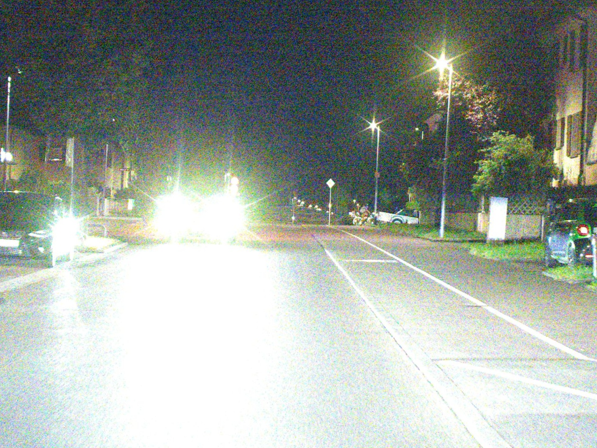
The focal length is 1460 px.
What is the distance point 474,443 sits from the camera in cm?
910

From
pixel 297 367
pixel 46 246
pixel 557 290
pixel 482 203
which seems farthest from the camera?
pixel 482 203

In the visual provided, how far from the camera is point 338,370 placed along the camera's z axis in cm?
1285

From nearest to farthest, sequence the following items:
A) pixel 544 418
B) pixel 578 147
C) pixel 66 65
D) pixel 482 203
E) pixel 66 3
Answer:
pixel 544 418 < pixel 66 3 < pixel 66 65 < pixel 578 147 < pixel 482 203

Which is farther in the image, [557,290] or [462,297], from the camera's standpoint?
[557,290]

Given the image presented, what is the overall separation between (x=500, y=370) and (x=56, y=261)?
18.5 m

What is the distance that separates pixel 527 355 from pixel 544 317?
4913 mm

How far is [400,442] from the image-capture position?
9.14 m

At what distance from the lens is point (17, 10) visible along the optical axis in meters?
37.6

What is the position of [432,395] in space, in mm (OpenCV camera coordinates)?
(1037, 1311, 11233)

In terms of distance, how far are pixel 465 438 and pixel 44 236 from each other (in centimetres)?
1971

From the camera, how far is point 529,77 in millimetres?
51891

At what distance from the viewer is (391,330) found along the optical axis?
16.7 m

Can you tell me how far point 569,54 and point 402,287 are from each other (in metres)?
30.6

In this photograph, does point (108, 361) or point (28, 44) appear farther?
point (28, 44)

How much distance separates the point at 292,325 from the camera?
17039mm

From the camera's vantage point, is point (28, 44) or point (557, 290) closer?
point (557, 290)

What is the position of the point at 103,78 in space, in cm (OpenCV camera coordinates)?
(-515, -382, 3856)

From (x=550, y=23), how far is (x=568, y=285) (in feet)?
126

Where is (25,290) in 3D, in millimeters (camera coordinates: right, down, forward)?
(-4130, 992, 22077)

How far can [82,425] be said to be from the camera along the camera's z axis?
9503mm

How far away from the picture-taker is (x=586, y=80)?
4931cm

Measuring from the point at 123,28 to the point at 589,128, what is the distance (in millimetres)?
18323
